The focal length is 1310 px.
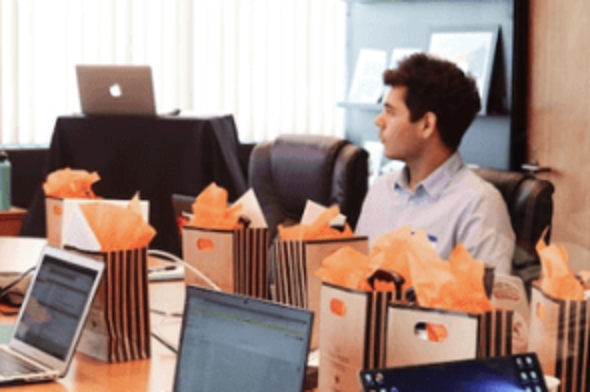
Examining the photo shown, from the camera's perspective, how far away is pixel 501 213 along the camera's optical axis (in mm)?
3385

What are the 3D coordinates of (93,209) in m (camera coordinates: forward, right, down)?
(2.52, -0.39, 0.02)

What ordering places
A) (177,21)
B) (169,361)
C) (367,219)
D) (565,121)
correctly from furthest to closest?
(177,21) → (565,121) → (367,219) → (169,361)

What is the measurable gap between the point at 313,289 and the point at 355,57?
2.94 meters

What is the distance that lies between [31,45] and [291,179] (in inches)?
84.3

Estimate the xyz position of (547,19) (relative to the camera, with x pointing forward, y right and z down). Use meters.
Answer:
(4.77, 0.90, -0.63)

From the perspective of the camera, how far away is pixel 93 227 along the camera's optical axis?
253cm

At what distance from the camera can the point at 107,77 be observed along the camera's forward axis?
5506 millimetres

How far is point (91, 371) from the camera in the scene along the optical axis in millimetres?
2484

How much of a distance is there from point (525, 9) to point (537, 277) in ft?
9.23

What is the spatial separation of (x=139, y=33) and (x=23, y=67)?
0.53 m

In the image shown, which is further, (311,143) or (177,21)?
(177,21)

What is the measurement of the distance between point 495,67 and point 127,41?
161 centimetres

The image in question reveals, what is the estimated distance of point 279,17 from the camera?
5366 millimetres

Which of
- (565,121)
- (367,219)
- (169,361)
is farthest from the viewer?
(565,121)

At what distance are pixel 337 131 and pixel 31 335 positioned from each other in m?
3.07

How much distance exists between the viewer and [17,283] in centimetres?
313

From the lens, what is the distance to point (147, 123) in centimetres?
541

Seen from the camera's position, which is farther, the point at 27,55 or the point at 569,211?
the point at 27,55

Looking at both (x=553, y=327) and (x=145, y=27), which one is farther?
(x=145, y=27)

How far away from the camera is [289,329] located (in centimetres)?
194

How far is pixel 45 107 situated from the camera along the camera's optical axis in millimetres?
5662

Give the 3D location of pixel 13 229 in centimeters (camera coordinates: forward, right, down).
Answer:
(463, -100, 12)
